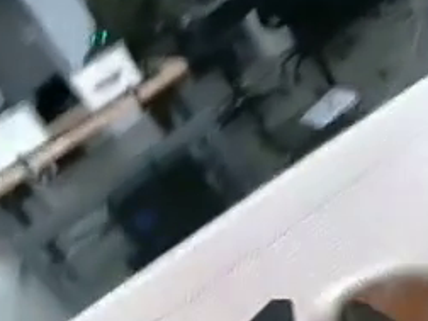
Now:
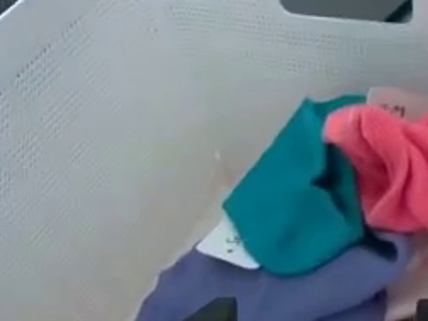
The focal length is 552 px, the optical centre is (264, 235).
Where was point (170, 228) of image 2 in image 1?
out of view
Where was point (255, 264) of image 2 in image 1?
out of view
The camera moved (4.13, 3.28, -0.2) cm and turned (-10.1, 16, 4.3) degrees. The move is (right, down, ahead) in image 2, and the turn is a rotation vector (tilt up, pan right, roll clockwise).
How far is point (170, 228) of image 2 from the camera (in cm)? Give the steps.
Match in image 1: out of view, so can't triangulate
Estimated depth ≈ 39.0 cm
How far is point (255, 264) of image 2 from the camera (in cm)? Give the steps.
Match in image 1: out of view, so can't triangulate
Estimated depth ≈ 25.5 cm
